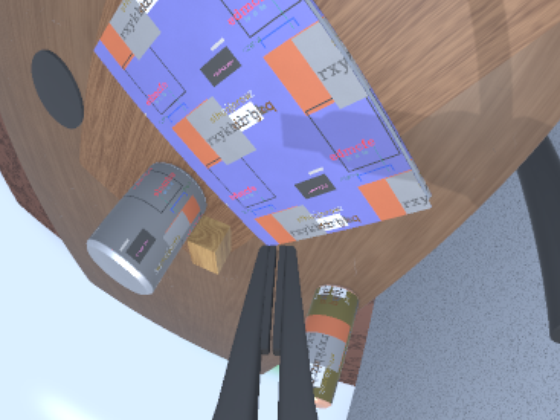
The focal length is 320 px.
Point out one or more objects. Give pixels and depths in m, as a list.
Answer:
- book (257, 84): 0.184 m
- coaster (57, 89): 0.276 m
- can (148, 228): 0.249 m
- block (209, 245): 0.316 m

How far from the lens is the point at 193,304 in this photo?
606 mm

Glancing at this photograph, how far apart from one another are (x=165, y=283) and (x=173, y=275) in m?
0.07

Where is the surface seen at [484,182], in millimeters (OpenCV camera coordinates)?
(140, -17, 186)

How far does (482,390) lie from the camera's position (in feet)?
1.42

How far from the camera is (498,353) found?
444mm

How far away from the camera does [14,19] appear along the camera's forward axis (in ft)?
0.75

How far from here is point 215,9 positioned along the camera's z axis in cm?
15.5

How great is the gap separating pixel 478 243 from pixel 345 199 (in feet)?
2.06

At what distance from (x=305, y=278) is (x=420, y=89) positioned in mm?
255

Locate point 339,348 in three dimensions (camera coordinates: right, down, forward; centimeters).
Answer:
(5.7, 14.3, 29.9)

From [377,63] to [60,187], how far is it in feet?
1.80

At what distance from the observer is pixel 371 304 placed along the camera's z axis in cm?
212.3

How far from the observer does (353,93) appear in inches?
6.51

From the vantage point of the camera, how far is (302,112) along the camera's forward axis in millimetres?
187
